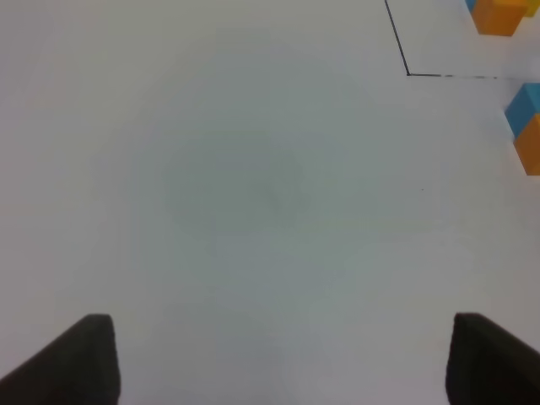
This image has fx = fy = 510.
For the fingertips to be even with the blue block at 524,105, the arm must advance 36.8 cm.
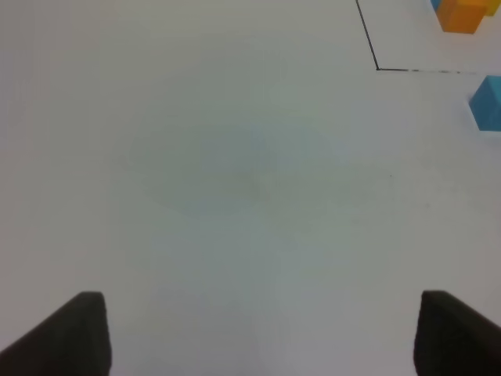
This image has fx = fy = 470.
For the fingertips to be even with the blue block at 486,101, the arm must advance 36.6 cm.
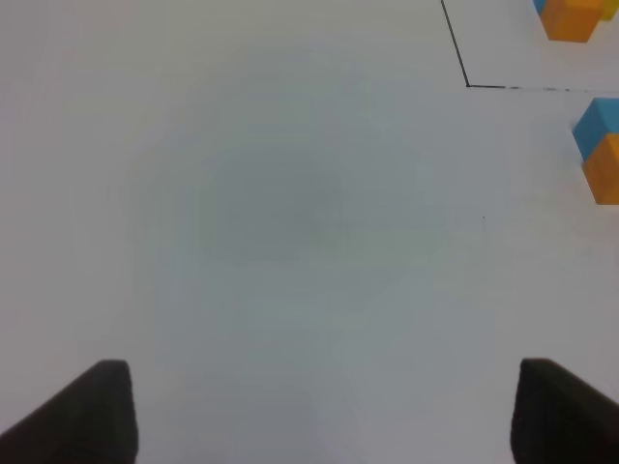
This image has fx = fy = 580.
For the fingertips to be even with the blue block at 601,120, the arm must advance 36.8 cm.
